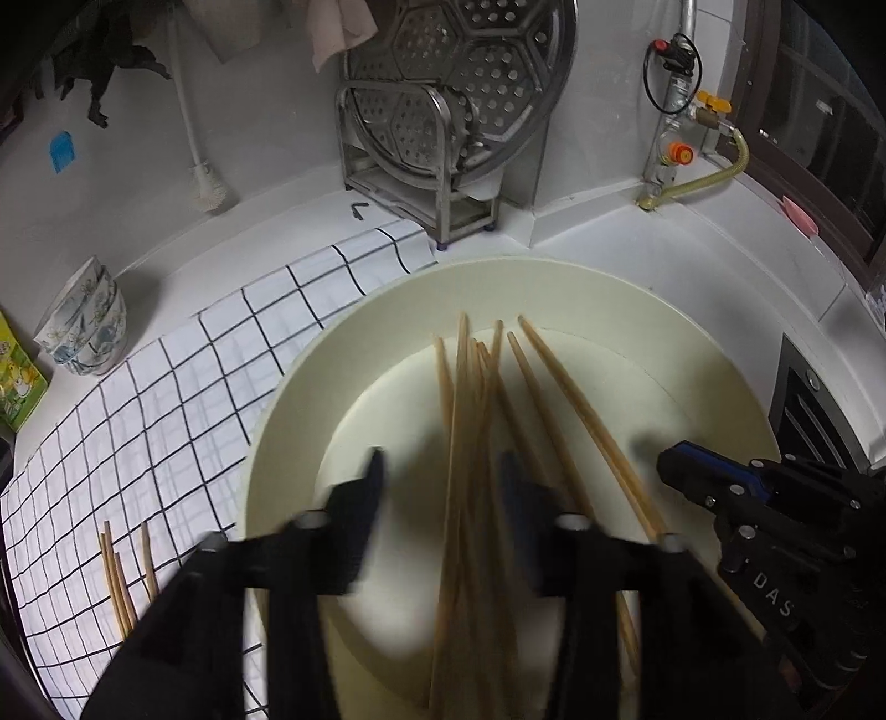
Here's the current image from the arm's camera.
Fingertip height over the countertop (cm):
7.9
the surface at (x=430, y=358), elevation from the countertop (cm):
2.6
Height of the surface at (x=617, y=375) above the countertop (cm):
2.4
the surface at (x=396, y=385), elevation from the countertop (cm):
2.5
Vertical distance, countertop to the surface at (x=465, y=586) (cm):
2.6
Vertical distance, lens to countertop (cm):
20.6
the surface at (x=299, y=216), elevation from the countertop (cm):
0.0
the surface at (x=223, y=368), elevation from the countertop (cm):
0.0
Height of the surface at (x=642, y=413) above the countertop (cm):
2.3
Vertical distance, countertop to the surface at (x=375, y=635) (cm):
2.3
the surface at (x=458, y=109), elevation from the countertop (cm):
14.7
